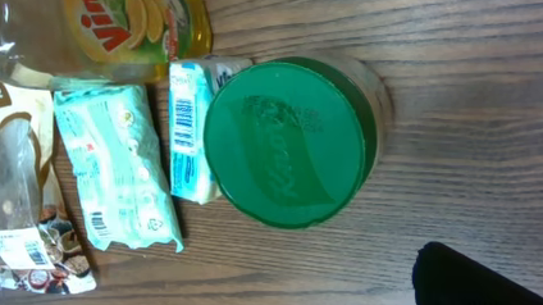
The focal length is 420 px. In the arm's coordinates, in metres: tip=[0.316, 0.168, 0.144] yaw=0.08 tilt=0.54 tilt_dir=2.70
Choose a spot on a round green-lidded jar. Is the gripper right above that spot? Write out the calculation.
Round green-lidded jar: pixel (291, 142)
Where the gripper would land: (302, 175)
Error right in the image ≈ -0.004 m
Error up in the image ≈ 0.011 m
Image right, in the arm's axes = (cos(yaw), sin(yaw)) = (cos(0.08), sin(0.08)) = (0.997, 0.080)
Image up, in the arm's axes = (-sin(yaw), cos(yaw)) = (-0.080, 0.997)
Move = error right × image right + error up × image up = -0.004 × (0.997, 0.080) + 0.011 × (-0.080, 0.997) = (-0.005, 0.011) m
Target = tip + move = (0.316, 0.168) + (-0.005, 0.011) = (0.311, 0.179) m
Length of the move = √((-0.005)² + 0.011²) = 0.012 m
Lined up (within 0.02 m)? 0.012 < 0.02, so yes
